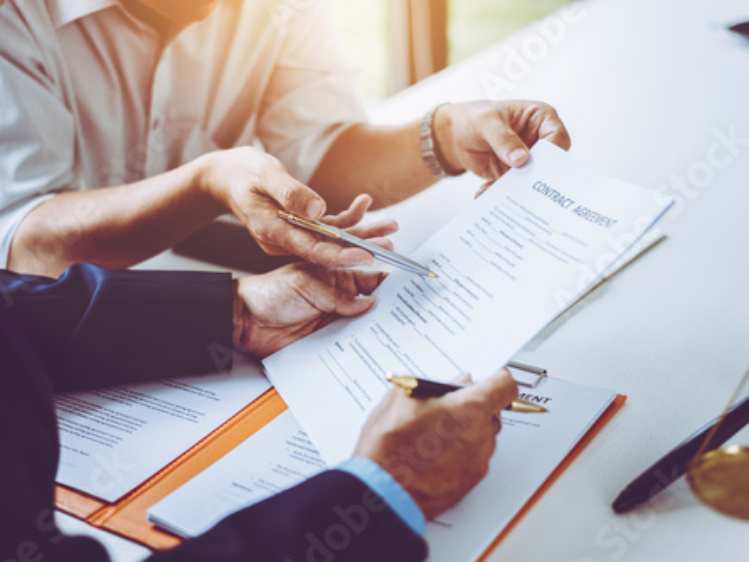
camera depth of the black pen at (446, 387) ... 73.4 cm
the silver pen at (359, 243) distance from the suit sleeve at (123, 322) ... 20.3 cm
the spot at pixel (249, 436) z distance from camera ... 81.2 cm
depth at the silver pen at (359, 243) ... 87.3 cm
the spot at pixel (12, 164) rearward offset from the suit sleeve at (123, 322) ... 18.2 cm
